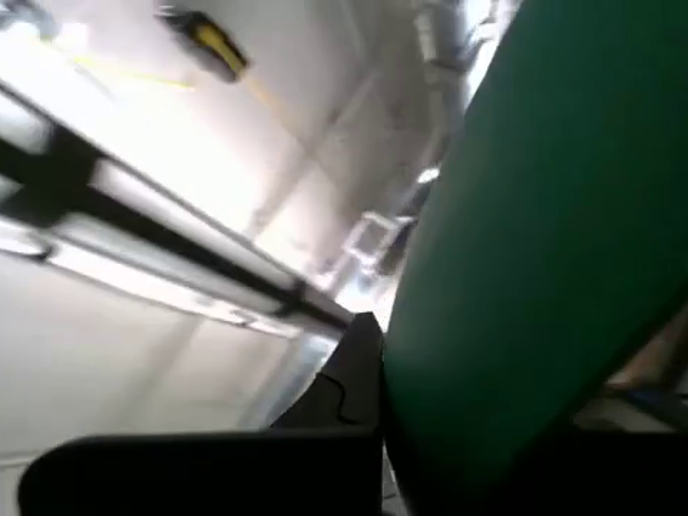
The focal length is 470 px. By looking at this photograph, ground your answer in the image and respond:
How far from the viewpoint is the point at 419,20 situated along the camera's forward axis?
117.20 inches

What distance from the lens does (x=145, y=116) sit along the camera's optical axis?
191.1 centimetres

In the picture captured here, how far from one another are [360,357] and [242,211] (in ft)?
8.62

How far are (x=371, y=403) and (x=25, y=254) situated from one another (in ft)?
7.15

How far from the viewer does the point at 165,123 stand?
2.00 m

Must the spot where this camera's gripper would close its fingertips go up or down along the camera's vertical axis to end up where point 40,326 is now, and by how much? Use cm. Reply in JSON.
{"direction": "down", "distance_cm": 27.8}

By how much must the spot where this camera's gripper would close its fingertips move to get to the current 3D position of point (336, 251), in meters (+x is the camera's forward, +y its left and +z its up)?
(3.547, 0.071, 0.070)

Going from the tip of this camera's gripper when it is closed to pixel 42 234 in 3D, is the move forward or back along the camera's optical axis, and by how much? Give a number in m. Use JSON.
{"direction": "forward", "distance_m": 0.917}

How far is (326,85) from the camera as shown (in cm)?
266.1

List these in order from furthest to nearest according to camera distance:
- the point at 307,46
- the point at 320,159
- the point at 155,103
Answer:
1. the point at 320,159
2. the point at 307,46
3. the point at 155,103

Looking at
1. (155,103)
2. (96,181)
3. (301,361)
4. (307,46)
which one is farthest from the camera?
(301,361)

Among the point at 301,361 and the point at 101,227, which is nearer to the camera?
the point at 101,227

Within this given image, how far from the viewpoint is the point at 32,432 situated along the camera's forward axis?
225.2 centimetres

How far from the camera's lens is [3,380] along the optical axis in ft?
6.63

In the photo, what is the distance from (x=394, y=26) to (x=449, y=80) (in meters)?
0.65

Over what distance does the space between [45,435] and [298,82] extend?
2.21 m

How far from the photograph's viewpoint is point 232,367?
11.111 feet

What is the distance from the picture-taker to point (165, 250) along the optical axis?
4.145 ft

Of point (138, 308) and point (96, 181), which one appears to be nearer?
point (96, 181)

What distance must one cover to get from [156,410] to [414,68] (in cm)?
287.3

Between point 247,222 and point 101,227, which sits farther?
point 247,222

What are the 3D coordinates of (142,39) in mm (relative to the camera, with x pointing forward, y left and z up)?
(1757, 757, 823)

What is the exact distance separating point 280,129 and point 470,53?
56.83 inches

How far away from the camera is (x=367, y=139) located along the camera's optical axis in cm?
326.9

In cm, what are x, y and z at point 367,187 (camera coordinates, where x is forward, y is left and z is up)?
(357.0, -18.5, 54.5)

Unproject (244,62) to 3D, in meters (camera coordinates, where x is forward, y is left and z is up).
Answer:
(1.779, 0.379, 0.747)

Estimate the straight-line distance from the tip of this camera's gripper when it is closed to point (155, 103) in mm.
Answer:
2076
